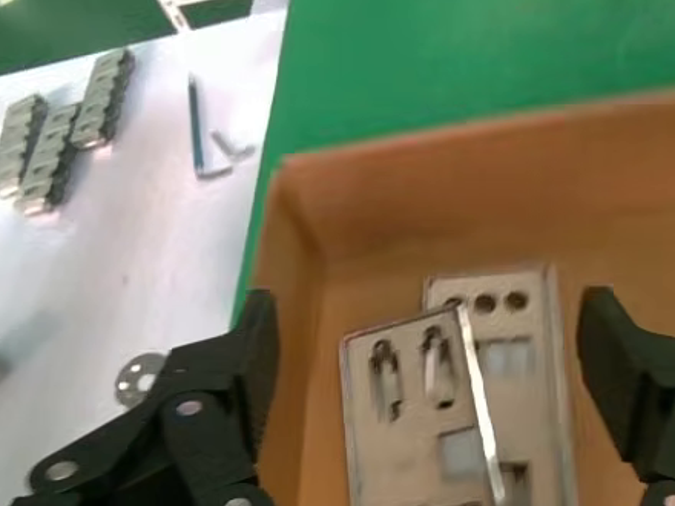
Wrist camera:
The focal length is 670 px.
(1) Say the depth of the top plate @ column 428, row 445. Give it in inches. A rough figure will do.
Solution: 8 in
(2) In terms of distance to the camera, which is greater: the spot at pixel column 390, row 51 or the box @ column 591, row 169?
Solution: The spot at pixel column 390, row 51
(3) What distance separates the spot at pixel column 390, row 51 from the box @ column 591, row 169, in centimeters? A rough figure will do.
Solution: 16 cm
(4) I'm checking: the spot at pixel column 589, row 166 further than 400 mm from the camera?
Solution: No
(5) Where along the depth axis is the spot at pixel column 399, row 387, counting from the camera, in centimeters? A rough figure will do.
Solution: 22 cm
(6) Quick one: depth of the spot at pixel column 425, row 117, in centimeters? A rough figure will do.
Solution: 32 cm
